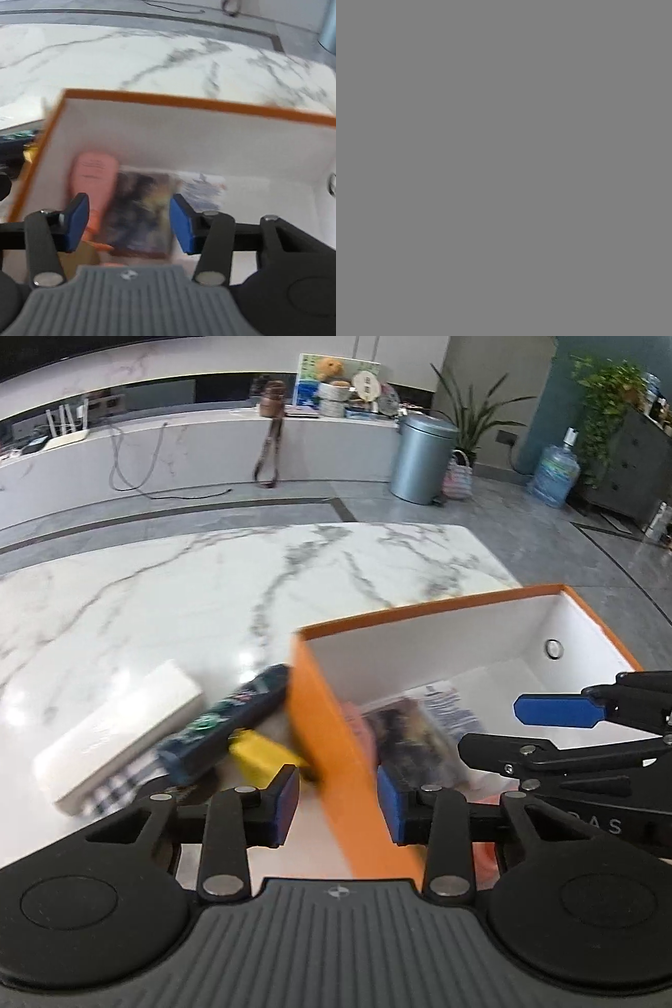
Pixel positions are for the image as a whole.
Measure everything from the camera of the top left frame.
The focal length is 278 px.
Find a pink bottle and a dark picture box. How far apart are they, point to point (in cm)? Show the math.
Pink bottle: pixel (95, 173), depth ≈ 27.0 cm
Dark picture box: pixel (141, 214), depth ≈ 25.9 cm
Difference across the image ≈ 5.9 cm
Depth difference = 27.0 - 25.9 = 1.1 cm
Total distance = √(difference across the image² + depth difference²) = √(5.9² + 1.1²) = 6.0 cm
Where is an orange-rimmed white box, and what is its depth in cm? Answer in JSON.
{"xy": [209, 104], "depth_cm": 23.0}
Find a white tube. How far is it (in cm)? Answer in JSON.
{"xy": [203, 185], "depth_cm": 29.4}
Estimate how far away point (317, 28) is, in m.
1.339
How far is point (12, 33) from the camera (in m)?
0.573
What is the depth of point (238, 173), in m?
0.297
